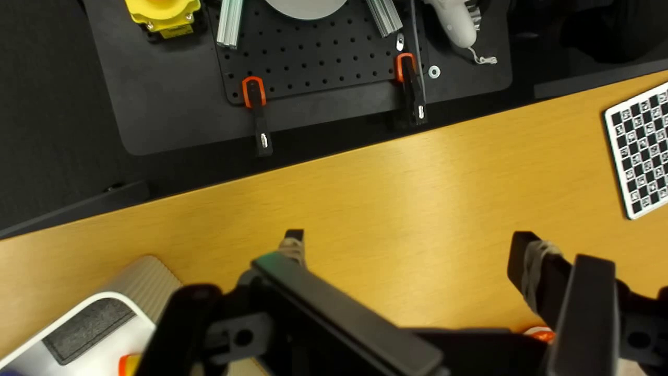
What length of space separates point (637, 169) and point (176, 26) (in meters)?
0.752

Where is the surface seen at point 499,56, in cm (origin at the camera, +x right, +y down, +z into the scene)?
(25.8, -21.1, 60.6)

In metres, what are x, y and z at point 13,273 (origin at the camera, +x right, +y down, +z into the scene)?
(-0.392, 0.101, 0.466)

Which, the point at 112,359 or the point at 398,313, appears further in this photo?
the point at 398,313

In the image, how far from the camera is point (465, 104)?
136.2 cm

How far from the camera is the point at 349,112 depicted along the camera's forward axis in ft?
1.876

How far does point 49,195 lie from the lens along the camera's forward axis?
1236 mm

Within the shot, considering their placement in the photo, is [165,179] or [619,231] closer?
[619,231]

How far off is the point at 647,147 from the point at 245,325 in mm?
787

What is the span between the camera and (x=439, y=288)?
1.962 ft

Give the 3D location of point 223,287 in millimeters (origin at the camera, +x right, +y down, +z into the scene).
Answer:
(-154, 134, 527)

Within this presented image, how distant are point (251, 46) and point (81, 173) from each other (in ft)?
3.360

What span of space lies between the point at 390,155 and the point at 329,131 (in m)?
0.814

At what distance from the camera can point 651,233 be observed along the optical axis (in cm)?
67.6

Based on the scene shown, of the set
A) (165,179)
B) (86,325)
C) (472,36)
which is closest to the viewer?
(86,325)

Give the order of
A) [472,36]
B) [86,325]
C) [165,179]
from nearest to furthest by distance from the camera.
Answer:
[86,325] → [472,36] → [165,179]

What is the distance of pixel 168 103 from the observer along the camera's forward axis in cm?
51.7

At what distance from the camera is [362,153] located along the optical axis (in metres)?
0.545

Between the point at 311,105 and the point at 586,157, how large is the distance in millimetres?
457

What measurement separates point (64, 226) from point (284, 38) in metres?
0.369

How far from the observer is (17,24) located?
45.46 inches

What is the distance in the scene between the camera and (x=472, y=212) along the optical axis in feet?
1.948

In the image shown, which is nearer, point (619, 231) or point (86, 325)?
point (86, 325)
